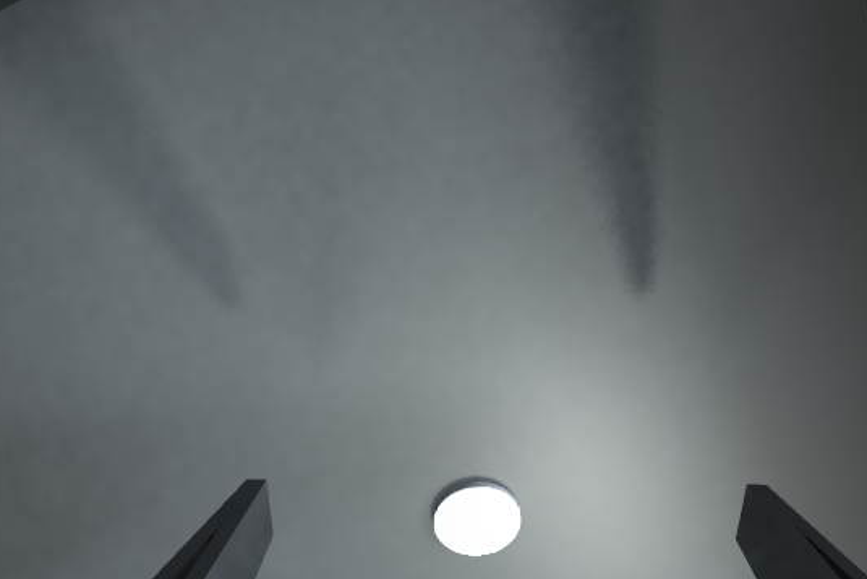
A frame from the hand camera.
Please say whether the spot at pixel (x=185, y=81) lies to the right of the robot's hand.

no

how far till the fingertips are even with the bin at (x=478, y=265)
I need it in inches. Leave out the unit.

1.3

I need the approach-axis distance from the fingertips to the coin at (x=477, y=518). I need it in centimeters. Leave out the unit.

3.3

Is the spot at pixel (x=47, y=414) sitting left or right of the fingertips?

left

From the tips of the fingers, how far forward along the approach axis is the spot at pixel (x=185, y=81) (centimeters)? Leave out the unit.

2.9

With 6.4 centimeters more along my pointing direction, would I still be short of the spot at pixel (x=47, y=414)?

no

